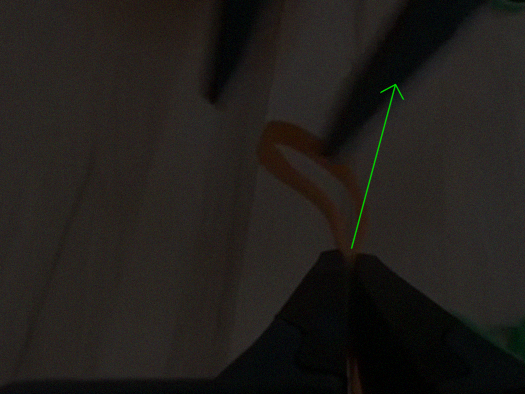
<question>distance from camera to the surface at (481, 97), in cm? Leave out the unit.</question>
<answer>27.8</answer>
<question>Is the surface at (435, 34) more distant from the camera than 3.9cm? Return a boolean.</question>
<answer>true</answer>
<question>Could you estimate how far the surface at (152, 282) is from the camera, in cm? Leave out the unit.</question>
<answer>20.5</answer>
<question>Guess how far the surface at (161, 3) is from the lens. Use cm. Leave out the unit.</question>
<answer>26.3</answer>
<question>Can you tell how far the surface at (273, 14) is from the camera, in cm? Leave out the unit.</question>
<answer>27.4</answer>
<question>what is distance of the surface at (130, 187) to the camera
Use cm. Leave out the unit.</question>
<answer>21.9</answer>
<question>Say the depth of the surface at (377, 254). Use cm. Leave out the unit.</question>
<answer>22.7</answer>
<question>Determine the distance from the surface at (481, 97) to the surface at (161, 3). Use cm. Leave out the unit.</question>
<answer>18.3</answer>
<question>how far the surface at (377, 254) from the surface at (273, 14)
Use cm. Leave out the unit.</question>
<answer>14.2</answer>
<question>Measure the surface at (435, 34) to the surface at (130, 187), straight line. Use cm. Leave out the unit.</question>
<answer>15.6</answer>
